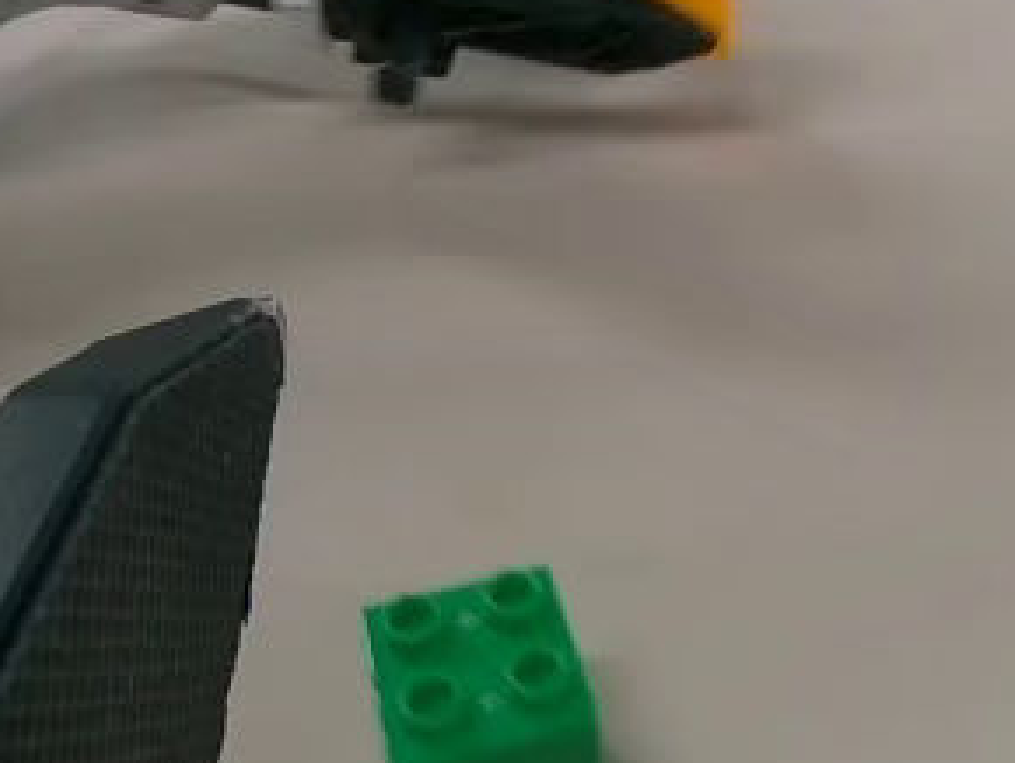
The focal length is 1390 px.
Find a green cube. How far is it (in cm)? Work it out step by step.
Position in the image: (477, 670)
Opposite edges: (386, 754), (596, 716)
Apparent span = √((596 - 386)² + (754 - 716)²) = 213 px
Physical span ≈ 3.0 cm
Distance = focal length · physical span / apparent span = 1390 · 3.0 / 213 = 19.6 cm
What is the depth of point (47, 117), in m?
0.399
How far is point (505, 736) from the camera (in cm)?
19.3
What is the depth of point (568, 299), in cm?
33.3
